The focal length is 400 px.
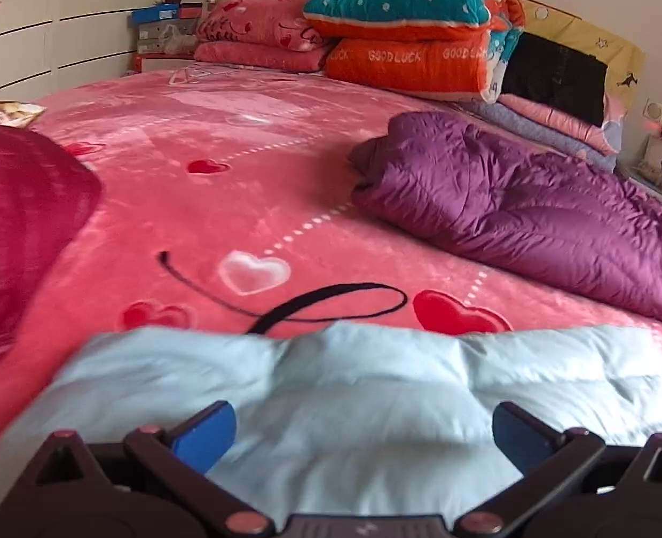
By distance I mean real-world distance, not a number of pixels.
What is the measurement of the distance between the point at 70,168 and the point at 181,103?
57.5 cm

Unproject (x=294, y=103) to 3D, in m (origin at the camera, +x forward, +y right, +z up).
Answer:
(0.885, -0.090, 0.394)

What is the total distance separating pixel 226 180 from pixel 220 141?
160mm

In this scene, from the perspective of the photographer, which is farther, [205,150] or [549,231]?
[205,150]

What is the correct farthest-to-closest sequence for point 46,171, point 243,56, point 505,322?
point 243,56 → point 505,322 → point 46,171

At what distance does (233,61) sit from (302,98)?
752 millimetres

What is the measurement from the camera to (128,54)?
6.902 feet

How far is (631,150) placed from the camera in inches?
52.37

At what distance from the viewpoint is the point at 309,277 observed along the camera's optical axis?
1.092 feet

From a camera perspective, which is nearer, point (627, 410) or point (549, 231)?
point (627, 410)

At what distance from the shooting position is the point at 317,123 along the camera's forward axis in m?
0.75

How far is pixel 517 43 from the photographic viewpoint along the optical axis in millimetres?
1150

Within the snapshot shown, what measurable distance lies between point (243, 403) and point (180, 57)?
2.22 m

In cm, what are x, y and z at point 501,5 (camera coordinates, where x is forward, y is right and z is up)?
(108.6, 56.5, 96.0)

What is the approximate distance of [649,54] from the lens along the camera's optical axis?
42.88 inches

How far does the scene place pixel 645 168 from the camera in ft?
4.15

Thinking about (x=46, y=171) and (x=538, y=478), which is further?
(x=46, y=171)

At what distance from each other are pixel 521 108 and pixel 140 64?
2.13m

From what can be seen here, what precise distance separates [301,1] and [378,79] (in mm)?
519

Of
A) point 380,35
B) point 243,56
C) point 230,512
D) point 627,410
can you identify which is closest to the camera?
point 230,512

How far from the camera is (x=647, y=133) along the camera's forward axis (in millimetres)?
1256

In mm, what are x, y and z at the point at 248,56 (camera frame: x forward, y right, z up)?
(1442, -349, 873)

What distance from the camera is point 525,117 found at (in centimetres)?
112.6
